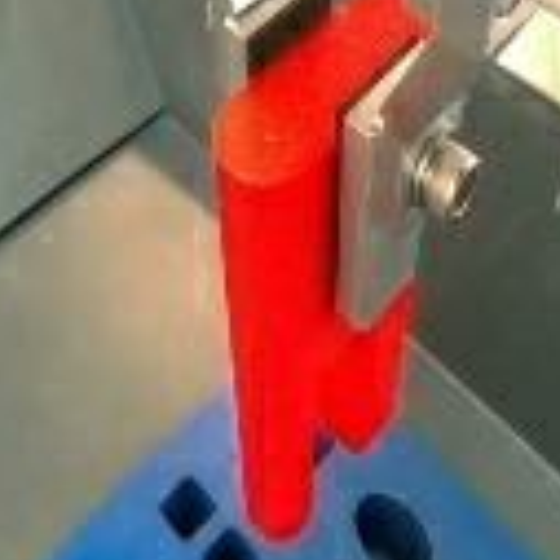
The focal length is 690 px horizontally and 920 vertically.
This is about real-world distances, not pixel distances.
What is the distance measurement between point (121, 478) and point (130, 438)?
0.022m

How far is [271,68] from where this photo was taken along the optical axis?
0.130 m

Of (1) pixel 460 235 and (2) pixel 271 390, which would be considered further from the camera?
(1) pixel 460 235

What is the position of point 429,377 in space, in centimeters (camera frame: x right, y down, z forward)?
(10.2, 5.0, 46.5)

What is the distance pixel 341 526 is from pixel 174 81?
33.4cm

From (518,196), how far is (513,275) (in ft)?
0.123

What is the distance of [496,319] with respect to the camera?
17.02 inches

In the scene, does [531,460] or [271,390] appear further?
[531,460]

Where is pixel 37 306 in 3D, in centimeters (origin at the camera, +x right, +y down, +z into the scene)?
(-17.0, 1.5, 48.6)

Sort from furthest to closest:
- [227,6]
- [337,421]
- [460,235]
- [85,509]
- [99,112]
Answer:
[99,112], [460,235], [85,509], [337,421], [227,6]

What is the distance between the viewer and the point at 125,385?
1.492ft

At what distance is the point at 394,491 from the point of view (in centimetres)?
36.4

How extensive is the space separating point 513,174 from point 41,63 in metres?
0.343

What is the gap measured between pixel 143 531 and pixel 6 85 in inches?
11.29

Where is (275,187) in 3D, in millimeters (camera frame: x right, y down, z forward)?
(-1, -11, 116)

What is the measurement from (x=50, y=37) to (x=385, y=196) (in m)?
0.468

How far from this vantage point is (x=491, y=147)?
0.404 metres

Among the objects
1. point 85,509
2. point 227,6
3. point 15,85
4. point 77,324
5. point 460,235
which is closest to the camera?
point 227,6

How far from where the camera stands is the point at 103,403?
1.465ft

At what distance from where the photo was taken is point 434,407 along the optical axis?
0.452m

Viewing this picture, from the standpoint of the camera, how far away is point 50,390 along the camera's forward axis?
17.74 inches

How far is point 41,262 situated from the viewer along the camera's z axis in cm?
50.7

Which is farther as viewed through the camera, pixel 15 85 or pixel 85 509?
pixel 15 85
